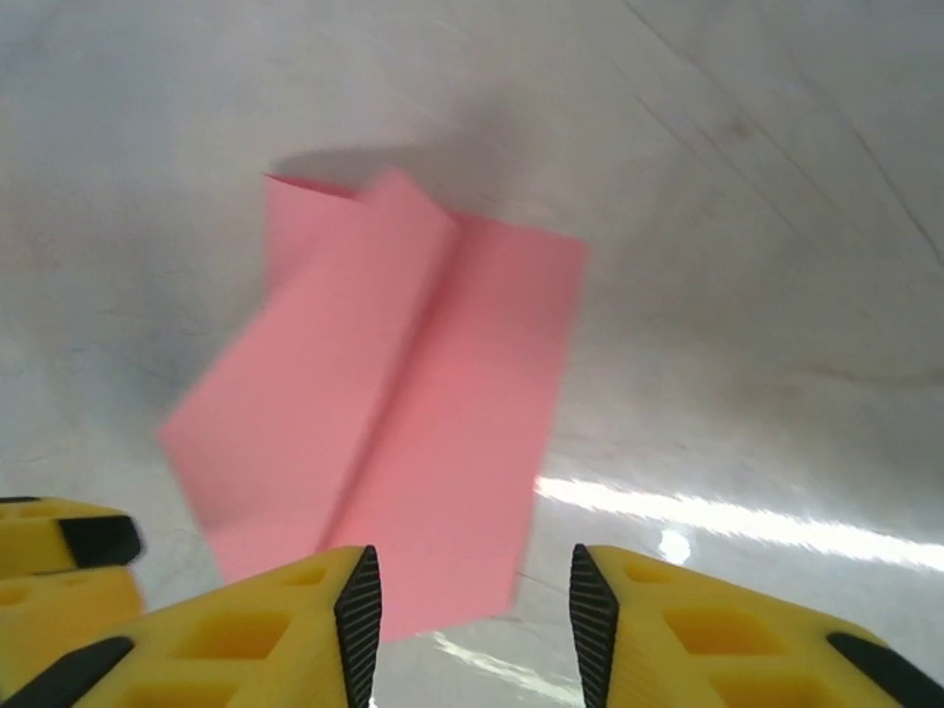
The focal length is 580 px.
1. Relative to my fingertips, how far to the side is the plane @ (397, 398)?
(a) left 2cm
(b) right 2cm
a
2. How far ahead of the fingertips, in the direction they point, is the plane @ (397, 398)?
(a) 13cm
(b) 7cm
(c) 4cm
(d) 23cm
b
